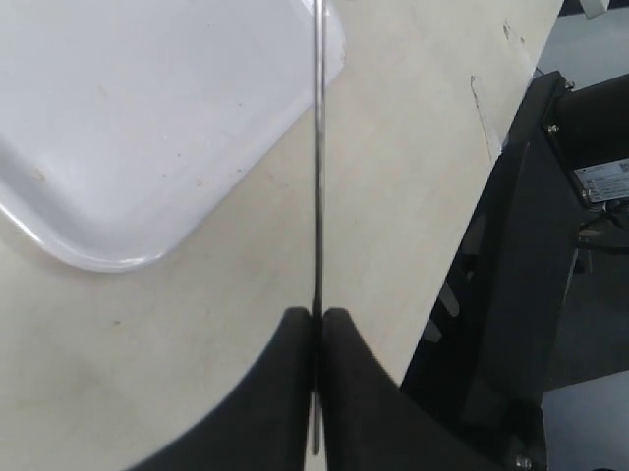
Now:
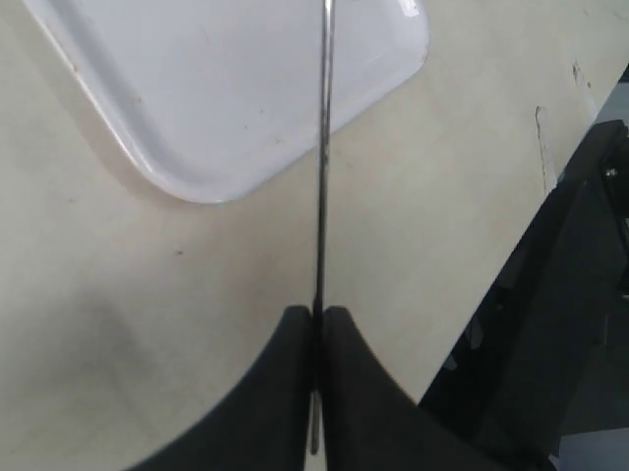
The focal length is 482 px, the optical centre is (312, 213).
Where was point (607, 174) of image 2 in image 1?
[549, 130]
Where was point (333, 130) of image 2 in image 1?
[260, 157]
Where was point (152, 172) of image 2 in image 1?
[69, 252]
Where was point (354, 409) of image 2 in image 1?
on the gripper
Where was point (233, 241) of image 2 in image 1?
[173, 295]
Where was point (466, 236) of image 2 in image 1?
[417, 225]
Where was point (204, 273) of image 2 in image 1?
[148, 335]
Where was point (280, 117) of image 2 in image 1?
[201, 156]
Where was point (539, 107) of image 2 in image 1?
[473, 76]
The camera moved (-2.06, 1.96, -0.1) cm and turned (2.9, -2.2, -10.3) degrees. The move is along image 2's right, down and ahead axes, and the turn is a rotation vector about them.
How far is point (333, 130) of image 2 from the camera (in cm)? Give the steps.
In image 1: (260, 157)
Lens distortion: small
With the camera's turn undone = (260, 157) rotated by (-2.9, 2.2, 10.3) degrees = (287, 175)
Disparity in x = 287 - 333 = -46 px
Pixels from centre = 287 - 312 = -25 px
Depth = (focal length * move right - pixels from centre * move ahead) / disparity = (482 * (-2.06) - (-25) * (-0.1)) / (-46) = (-992.92 - 2.5) / (-46) = -995.42 / (-46) = 21.6 cm
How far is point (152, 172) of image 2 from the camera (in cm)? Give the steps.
In image 1: (69, 252)
Lens distortion: small
With the camera's turn undone = (69, 252) rotated by (-2.9, 2.2, 10.3) degrees = (86, 234)
Disparity in x = 86 - 152 = -66 px
Pixels from centre = 86 - 312 = -226 px
Depth = (focal length * move right - pixels from centre * move ahead) / disparity = (482 * (-2.06) - (-226) * (-0.1)) / (-66) = (-992.92 - 22.6) / (-66) = -1015.52 / (-66) = 15.4 cm
